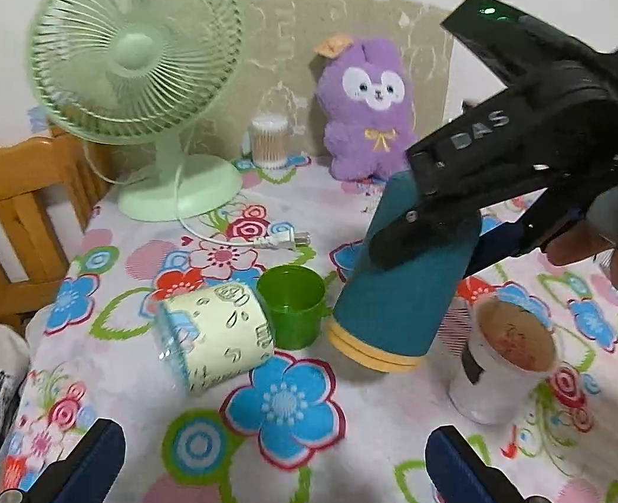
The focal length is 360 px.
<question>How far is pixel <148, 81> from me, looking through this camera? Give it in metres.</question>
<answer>0.285 m</answer>
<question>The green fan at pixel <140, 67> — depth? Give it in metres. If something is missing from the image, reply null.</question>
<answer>0.270 m</answer>
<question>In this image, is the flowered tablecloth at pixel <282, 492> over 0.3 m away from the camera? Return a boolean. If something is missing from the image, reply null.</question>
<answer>false</answer>
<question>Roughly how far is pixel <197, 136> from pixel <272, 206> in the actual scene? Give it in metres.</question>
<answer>0.198 m</answer>
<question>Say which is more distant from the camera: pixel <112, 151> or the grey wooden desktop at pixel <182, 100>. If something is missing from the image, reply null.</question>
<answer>null</answer>
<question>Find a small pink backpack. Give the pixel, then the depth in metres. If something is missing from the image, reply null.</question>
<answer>null</answer>
